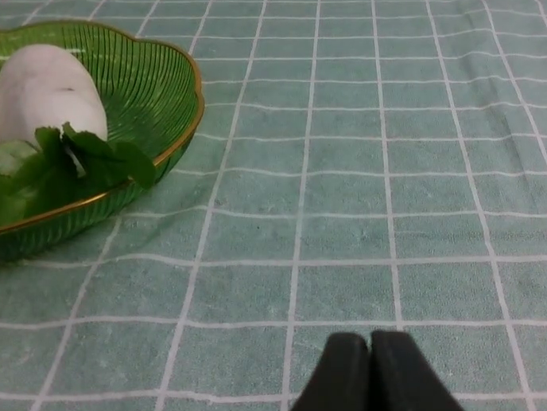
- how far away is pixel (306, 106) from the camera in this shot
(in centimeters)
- 48.4 centimeters.
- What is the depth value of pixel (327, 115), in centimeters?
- 47.1 centimeters.
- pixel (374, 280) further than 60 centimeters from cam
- No.
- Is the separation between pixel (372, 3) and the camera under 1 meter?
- Yes.
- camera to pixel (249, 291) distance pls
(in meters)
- 0.339 meters.
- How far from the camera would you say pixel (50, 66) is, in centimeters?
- 41.6 centimeters.
